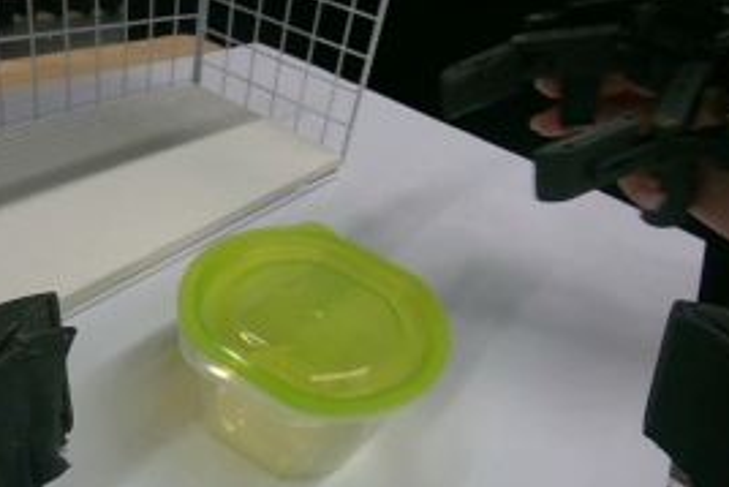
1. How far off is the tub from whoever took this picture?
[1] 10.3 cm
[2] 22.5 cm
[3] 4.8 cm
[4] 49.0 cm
2
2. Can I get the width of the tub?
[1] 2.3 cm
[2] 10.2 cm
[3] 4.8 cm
2
